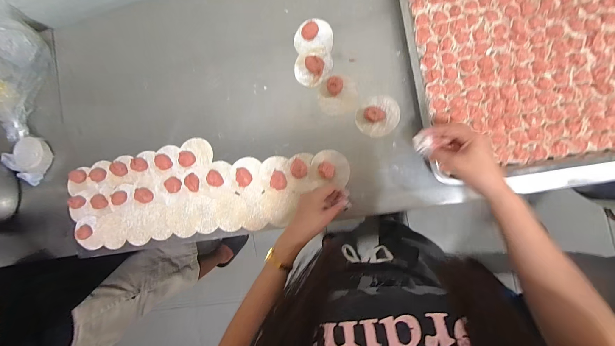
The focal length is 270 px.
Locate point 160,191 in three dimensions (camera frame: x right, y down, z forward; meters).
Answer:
(-0.346, 0.043, 0.625)

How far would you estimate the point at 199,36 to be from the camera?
640 millimetres

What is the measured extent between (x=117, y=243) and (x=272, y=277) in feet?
1.54

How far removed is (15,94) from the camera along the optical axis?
654mm

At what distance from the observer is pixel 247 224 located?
1.927 ft

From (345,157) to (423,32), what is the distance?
27.4 centimetres

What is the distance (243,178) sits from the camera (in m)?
0.58

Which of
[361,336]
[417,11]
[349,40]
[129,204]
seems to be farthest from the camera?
[129,204]

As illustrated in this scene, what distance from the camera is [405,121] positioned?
20.80 inches

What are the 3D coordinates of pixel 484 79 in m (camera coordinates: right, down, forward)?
(0.318, -0.169, 0.480)

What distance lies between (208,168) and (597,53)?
756mm

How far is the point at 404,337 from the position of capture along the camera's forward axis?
211 millimetres

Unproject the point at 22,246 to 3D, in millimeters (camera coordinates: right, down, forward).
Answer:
(-899, 234, 840)

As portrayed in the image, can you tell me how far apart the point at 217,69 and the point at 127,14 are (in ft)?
0.87

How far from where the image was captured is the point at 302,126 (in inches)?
22.31

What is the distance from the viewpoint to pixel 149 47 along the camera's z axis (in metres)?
0.68

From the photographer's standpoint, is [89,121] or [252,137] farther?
[89,121]

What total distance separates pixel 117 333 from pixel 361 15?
3.608 feet

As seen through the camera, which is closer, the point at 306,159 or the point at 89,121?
the point at 306,159

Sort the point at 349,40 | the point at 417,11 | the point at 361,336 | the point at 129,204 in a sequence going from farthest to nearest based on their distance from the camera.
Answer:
1. the point at 129,204
2. the point at 349,40
3. the point at 417,11
4. the point at 361,336

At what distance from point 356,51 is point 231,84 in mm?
283

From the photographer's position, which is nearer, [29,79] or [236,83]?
[236,83]

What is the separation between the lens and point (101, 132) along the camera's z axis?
26.69 inches
